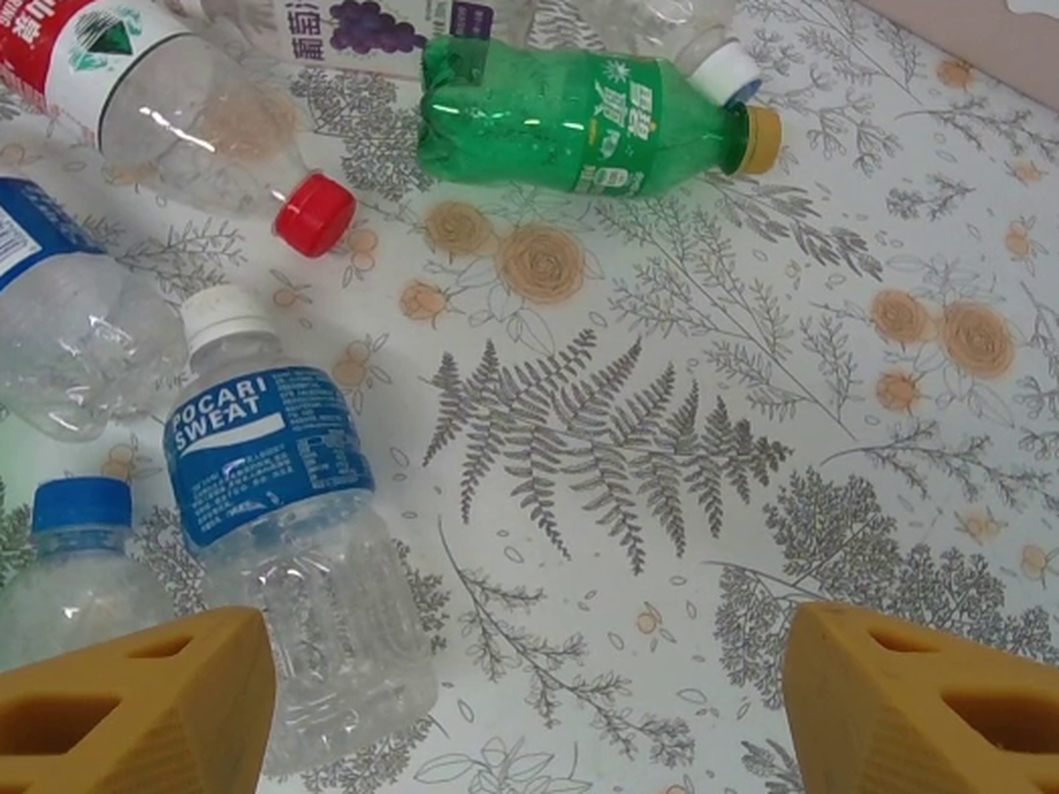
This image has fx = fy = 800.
### If the picture were rotated 270 degrees clockwise, would the green bottle at pixel (572, 120) appear above or below the Pocari Sweat bottle at pixel (280, 521)? Return JSON.
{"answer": "above"}

### If the green bottle at pixel (572, 120) were moved to the other side of the Pocari Sweat bottle at pixel (280, 521), which way would it travel in the picture, left or right? Return JSON.
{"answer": "left"}

